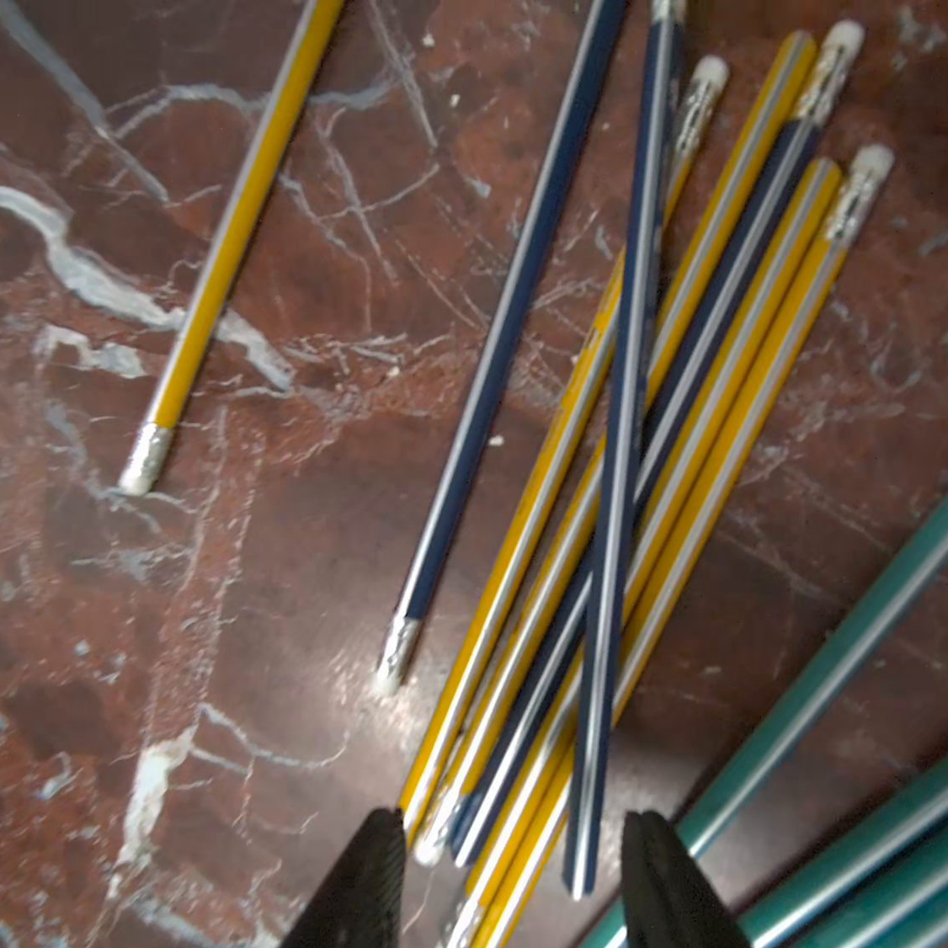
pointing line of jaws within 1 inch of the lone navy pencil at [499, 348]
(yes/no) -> no
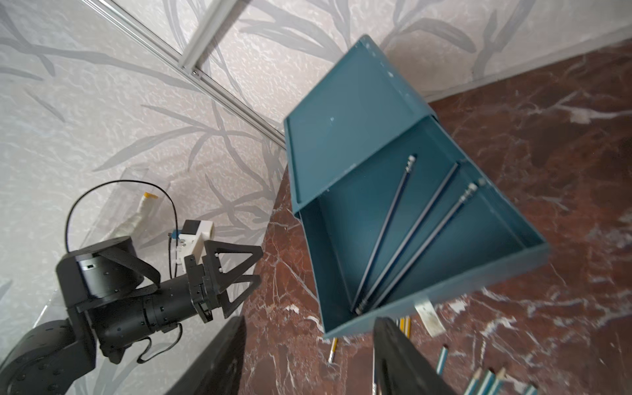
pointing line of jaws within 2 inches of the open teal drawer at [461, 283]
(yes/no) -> no
